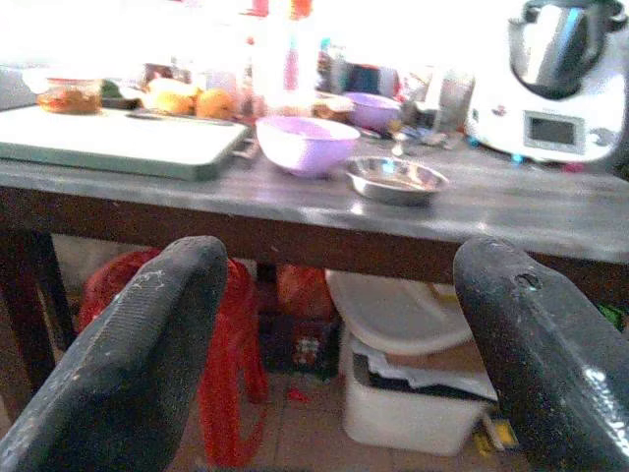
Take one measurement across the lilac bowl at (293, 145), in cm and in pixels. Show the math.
Actual size ≈ 12.4 cm
Edge pixels: (259, 144), (352, 149)
Apparent size = √((352 - 259)² + (149 - 144)²) = 93 px
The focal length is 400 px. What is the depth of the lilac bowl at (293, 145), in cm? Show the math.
Depth = focal length × actual size / apparent size = 400 × 12.4 / 93 = 53.3 cm
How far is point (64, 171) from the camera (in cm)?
47.7
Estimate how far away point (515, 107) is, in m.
0.81
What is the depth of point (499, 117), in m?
0.80
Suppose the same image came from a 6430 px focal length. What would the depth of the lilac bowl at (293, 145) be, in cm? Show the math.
Depth = focal length × actual size / apparent size = 6430 × 12.4 / 93 = 857.3 cm
